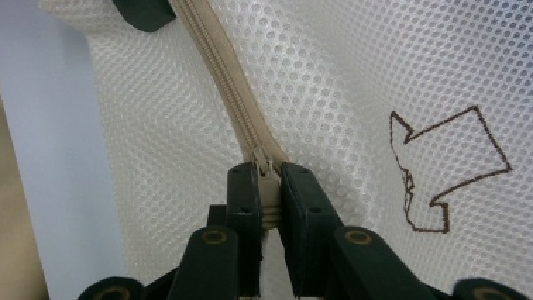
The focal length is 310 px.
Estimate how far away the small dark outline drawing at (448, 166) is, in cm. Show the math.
True size ~ 4.6 cm
Edge pixels: (405, 175), (505, 155)
Size in the image = sqrt((505 - 405)**2 + (175 - 155)**2) = 102 px
Distance = focal length * true size / size in the image = 310 * 4.6 / 102 = 14.0 cm
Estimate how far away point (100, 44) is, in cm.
12.8
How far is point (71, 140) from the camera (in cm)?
15.7
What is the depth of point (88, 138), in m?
0.16
